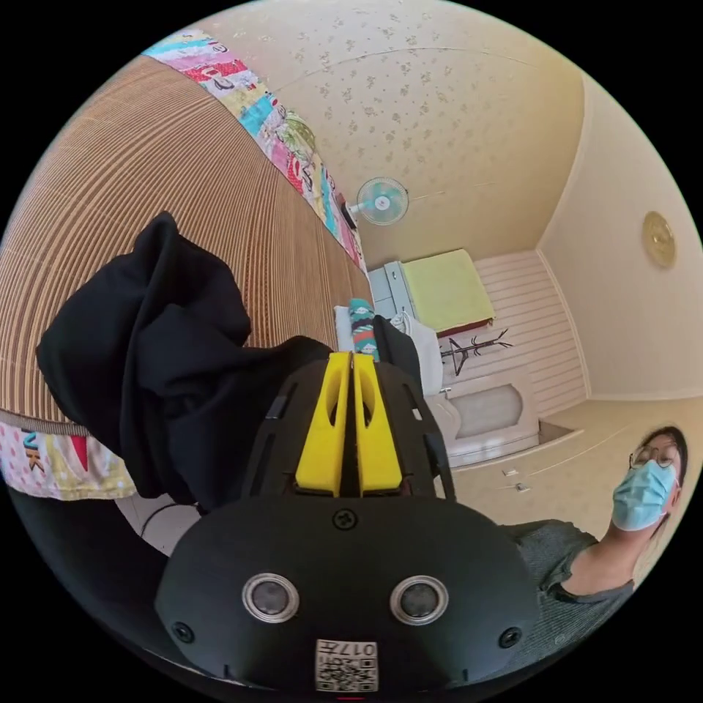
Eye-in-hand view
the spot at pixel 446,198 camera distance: 1779mm
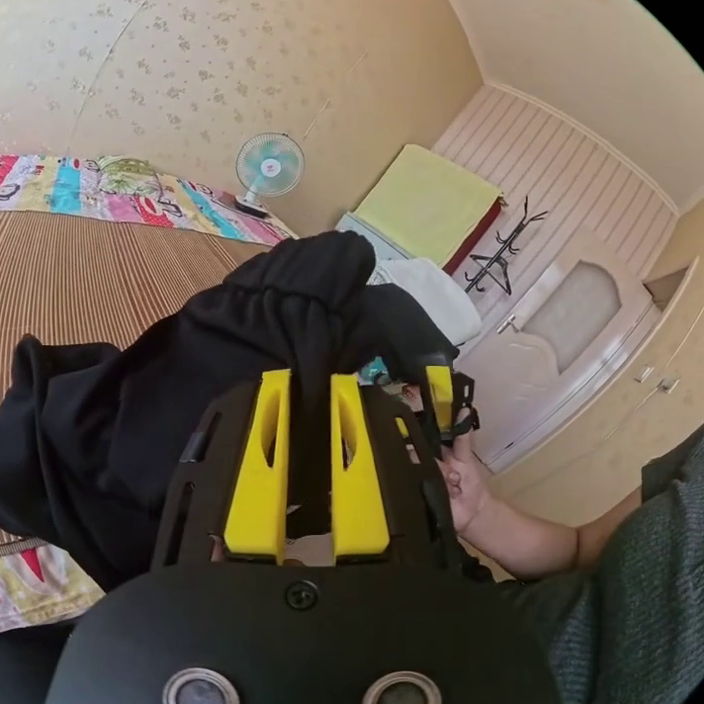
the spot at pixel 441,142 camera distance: 2801mm
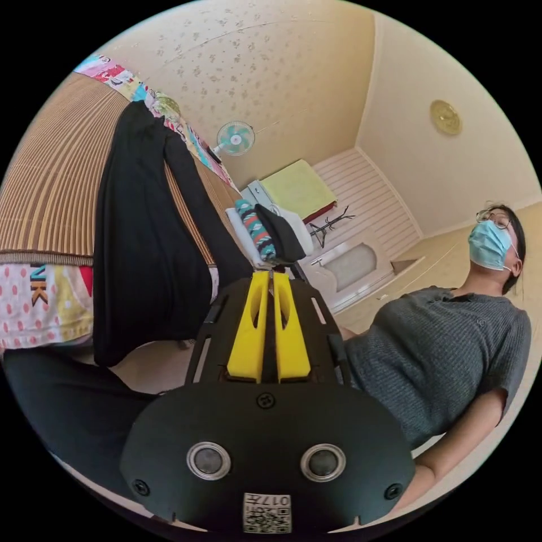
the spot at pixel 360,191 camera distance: 2936mm
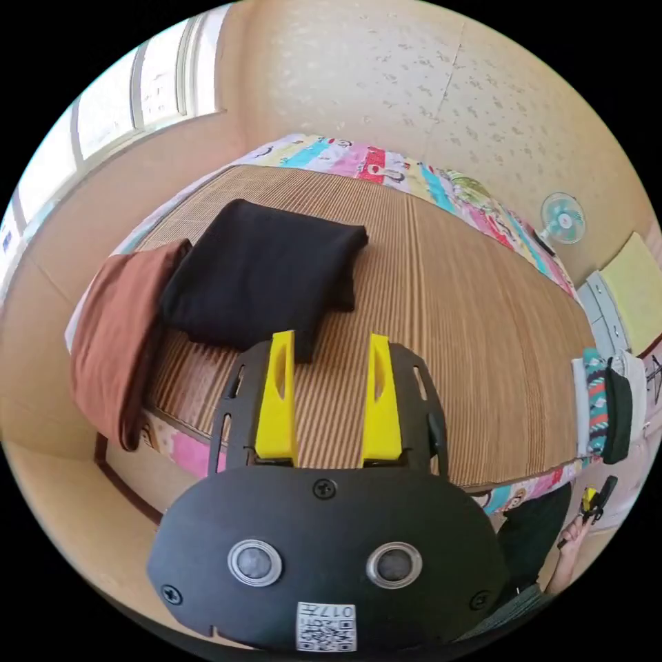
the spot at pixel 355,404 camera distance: 299mm
